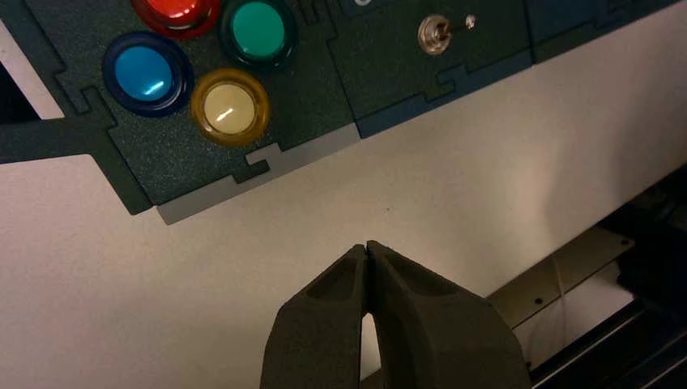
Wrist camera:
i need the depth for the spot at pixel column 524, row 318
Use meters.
It's about 0.465 meters away.
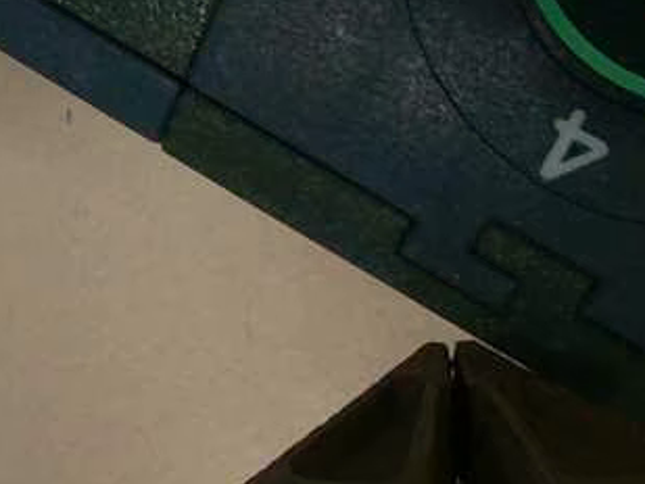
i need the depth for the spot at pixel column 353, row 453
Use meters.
It's about 0.096 meters away.
